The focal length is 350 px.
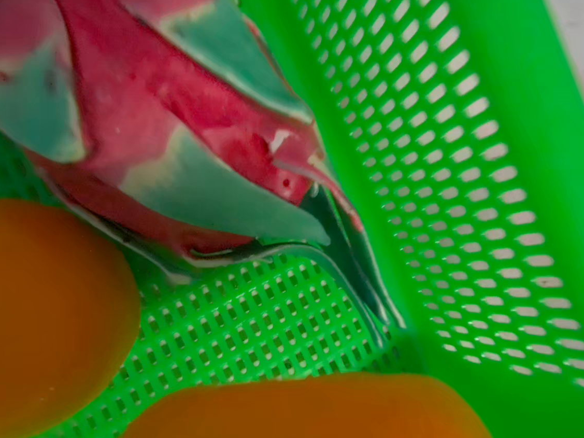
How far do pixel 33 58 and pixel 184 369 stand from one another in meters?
0.127

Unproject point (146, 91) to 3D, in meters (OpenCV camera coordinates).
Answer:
(-0.036, -0.029, 0.090)

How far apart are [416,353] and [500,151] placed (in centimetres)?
11.4

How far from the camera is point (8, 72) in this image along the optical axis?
0.083 metres

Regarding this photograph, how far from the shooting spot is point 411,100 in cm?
13.2

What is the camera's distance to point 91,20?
8.7 centimetres

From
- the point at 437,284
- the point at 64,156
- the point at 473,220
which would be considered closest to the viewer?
the point at 64,156

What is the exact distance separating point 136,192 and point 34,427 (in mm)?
80

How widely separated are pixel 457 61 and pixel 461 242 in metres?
0.062

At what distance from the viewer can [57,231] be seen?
0.119 m

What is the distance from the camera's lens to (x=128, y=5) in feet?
0.292

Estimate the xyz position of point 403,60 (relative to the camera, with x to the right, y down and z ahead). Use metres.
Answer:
(0.041, -0.053, 0.128)

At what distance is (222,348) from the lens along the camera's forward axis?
166 millimetres

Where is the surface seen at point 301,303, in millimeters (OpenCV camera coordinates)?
(5, 41, 176)

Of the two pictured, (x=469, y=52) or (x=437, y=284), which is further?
(x=437, y=284)

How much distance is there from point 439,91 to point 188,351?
14.6cm

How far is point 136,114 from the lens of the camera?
0.090 metres

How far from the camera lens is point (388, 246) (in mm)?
172

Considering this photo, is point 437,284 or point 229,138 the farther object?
point 437,284

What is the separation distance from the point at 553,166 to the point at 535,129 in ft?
0.036

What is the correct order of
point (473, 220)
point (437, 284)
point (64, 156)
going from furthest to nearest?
point (437, 284) > point (473, 220) > point (64, 156)

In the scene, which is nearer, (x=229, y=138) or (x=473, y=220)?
(x=229, y=138)

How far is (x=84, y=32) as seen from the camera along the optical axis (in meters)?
0.087
